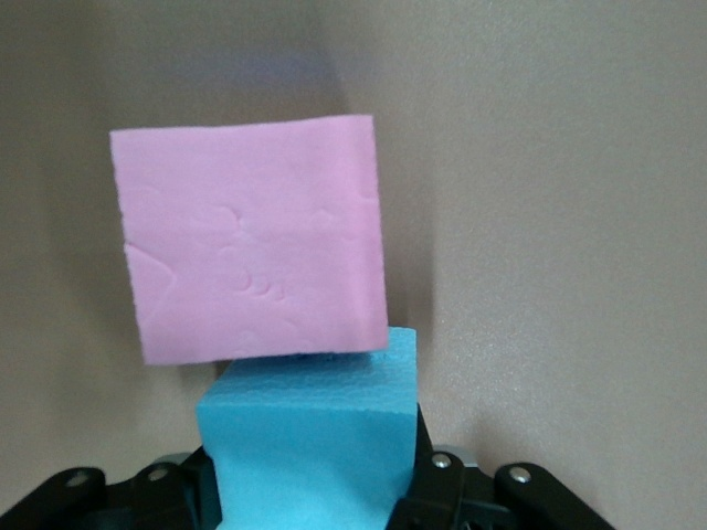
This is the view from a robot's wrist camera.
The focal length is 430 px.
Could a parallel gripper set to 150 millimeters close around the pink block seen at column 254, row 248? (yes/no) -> Yes
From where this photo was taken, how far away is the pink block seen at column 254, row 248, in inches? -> Estimated at 4.1 inches.
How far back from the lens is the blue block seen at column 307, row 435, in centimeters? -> 10.9 centimeters from the camera.
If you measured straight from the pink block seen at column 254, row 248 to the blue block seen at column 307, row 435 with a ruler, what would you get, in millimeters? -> Just about 49 millimeters.
